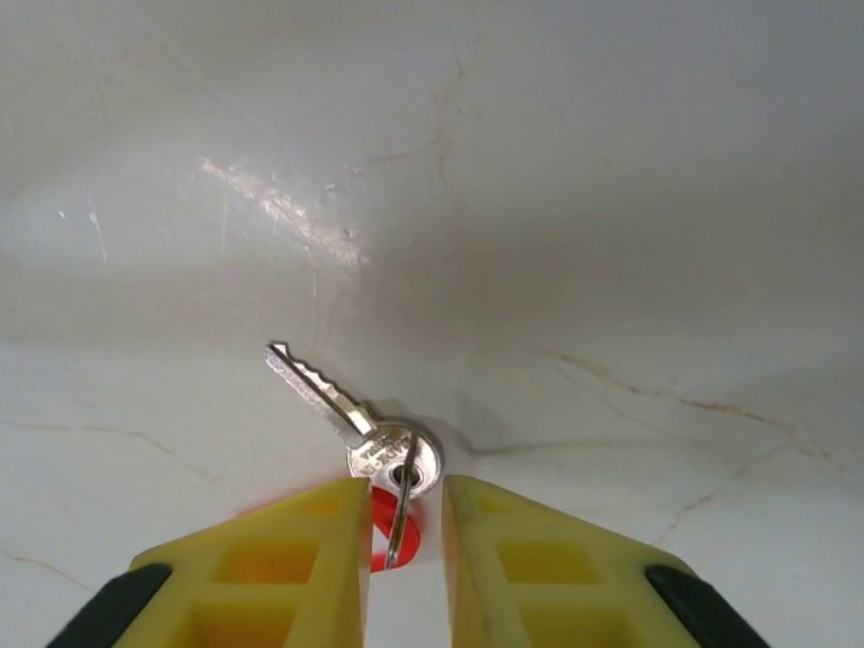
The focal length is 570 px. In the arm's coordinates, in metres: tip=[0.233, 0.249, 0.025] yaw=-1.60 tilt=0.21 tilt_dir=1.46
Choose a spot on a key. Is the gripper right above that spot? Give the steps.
Key: pixel (378, 445)
Where the gripper would land: (419, 461)
Offset right in the picture ≈ -0.008 m
Offset up in the picture ≈ 0.002 m
Picture right, in the arm's axes = (cos(yaw), sin(yaw)) = (cos(-1.60), sin(-1.60)) = (-0.029, -1.000)
Picture up, in the arm's axes = (-sin(yaw), cos(yaw)) = (1.000, -0.029)
Move = offset right × picture right + offset up × picture up = -0.008 × (-0.029, -1.000) + 0.002 × (1.000, -0.029) = (0.002, 0.008) m
Goal = tip + move = (0.233, 0.249) + (0.002, 0.008) = (0.235, 0.257) m
Length of the move = √(0.002² + 0.008²) = 0.008 m
Lined up (within 0.02 m)? 0.008 < 0.02, so yes
